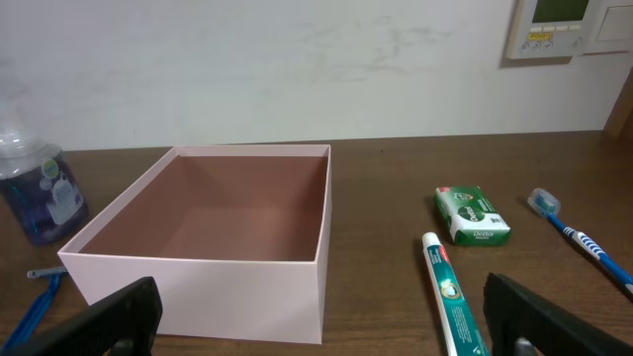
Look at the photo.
The distance from the camera to the blue toothbrush at pixel (544, 203) is 38.9cm.
The gripper's remaining advance to be level with the green packet is 21.7cm.
Centering the tool tip on the toothpaste tube at pixel (462, 336) calls for a sideways translation of 11.4cm right.
The side offset from the fingertips to the green packet works out to 17.4cm right.
The axial distance from the jaws to the toothpaste tube at pixel (462, 336) is 10.0cm.
